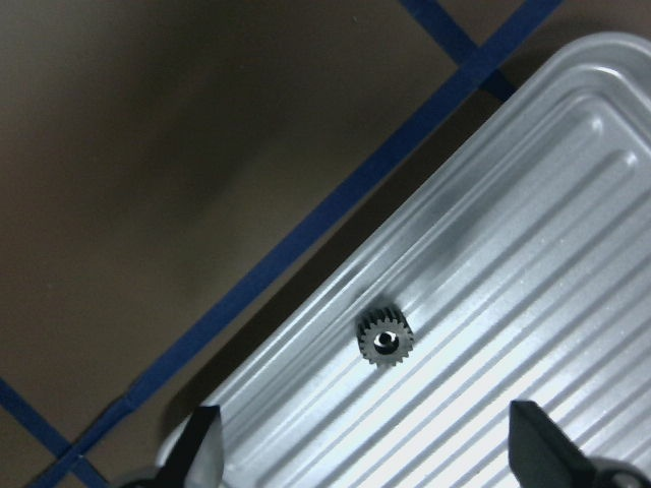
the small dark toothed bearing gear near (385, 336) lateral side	Right
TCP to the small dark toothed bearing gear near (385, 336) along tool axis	3.3 centimeters
